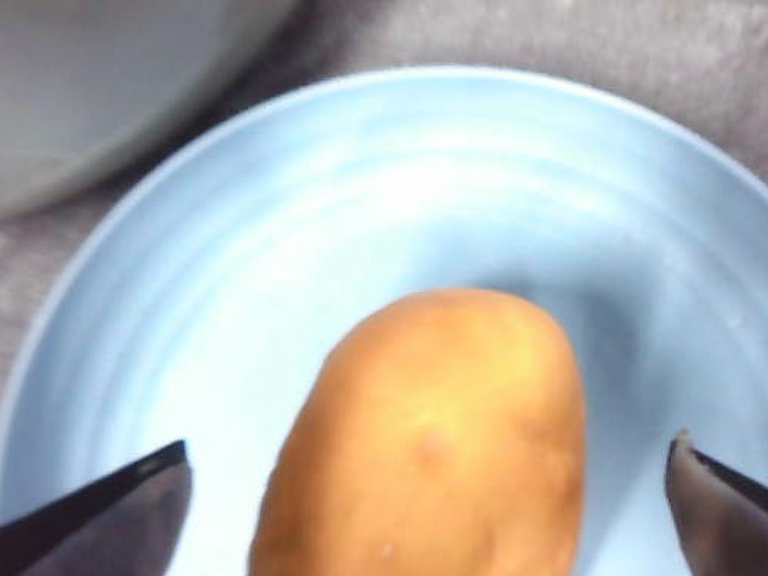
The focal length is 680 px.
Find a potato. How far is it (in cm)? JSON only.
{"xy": [426, 482], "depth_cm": 11.0}
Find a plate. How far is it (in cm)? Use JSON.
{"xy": [390, 177], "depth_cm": 17.0}
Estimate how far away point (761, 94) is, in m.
0.168
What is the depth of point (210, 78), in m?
0.157
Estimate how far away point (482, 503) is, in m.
0.105
